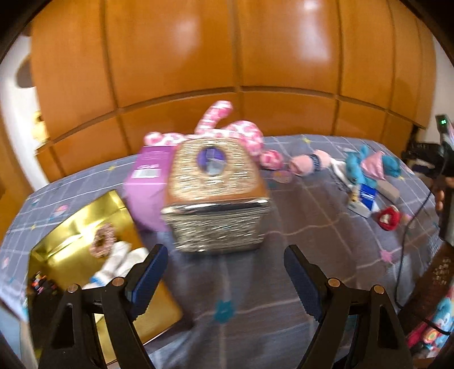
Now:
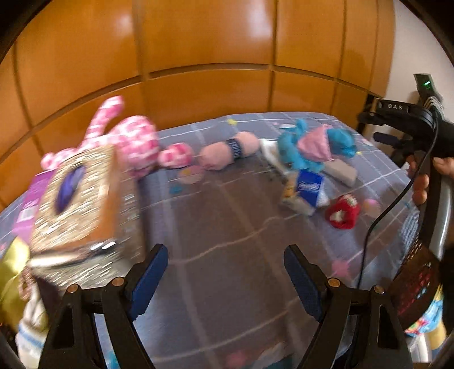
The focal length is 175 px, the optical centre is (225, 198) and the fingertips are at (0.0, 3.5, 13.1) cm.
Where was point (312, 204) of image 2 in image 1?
[369, 208]
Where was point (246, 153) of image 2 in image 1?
[322, 167]
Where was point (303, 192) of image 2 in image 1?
[363, 199]
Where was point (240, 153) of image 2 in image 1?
[318, 166]
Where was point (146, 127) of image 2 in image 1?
[258, 132]
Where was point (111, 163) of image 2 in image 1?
[246, 151]
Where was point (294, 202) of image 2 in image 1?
[357, 206]
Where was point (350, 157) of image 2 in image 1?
[395, 177]
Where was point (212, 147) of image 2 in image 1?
[300, 158]
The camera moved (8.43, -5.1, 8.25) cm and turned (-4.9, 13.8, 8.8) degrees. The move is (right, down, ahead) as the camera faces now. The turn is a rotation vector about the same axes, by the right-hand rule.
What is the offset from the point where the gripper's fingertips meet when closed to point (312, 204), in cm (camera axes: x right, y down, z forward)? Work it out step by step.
Same point in image 1: (369, 208)
Lens distortion: too large to triangulate
Estimated depth ≈ 22.8 cm
Right of the camera ≈ 12.4 cm
Down from the camera ≈ 0.9 cm
Offset = (right, down, depth) − fingertips = (12.4, 0.9, 22.8) − (0.0, 3.5, 13.1) = (12.4, -2.6, 9.7) cm
Between the fingers? no
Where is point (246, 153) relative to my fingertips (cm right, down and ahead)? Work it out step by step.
Same point in image 1: (322, 167)
Lens distortion: too large to triangulate
Estimated depth ≈ 32.7 cm
Right of the camera = (x − centre x) × depth / focal length = (246 − 225) × 32.7 / 175 = 3.9 cm
Down from the camera = (y − centre y) × depth / focal length = (153 − 198) × 32.7 / 175 = -8.4 cm
Offset = (right, down, depth) − fingertips = (3.9, -8.4, 32.7) − (0.0, 3.5, 13.1) = (3.9, -11.9, 19.6) cm
Between the fingers? no
